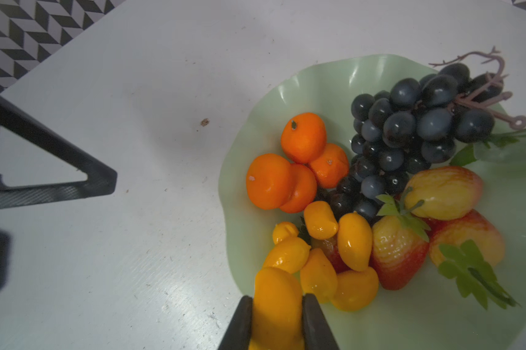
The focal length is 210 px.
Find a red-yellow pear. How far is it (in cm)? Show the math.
Pixel: (444, 191)
Endpoints: (442, 167), (442, 220)
Apparent size = 220 - 167 = 53 px
Real size ~ 3.1 cm
Depth = focal length * real size / apparent size = 210 * 3.1 / 53 = 12.3 cm
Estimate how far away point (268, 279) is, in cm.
8.8
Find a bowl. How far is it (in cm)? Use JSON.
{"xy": [338, 79], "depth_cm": 18.5}
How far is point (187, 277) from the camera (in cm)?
20.2
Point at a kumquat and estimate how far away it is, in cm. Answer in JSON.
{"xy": [276, 321], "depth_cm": 7.7}
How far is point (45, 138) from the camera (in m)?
0.12
